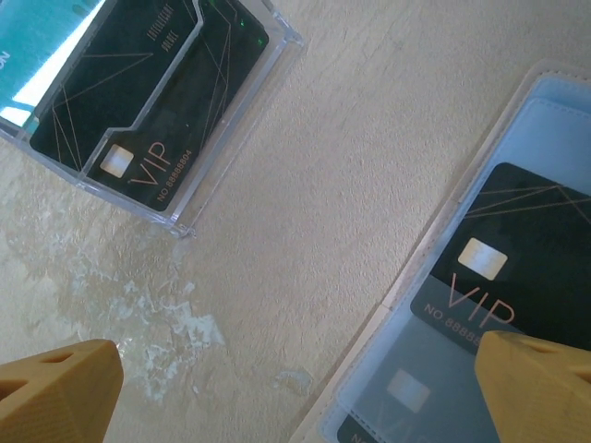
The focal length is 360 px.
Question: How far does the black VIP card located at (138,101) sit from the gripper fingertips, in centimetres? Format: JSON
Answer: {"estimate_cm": 10.6}

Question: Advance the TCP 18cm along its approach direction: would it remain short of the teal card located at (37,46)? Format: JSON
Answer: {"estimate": false}

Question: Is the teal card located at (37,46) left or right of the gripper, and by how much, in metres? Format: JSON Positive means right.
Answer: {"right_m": -0.100}

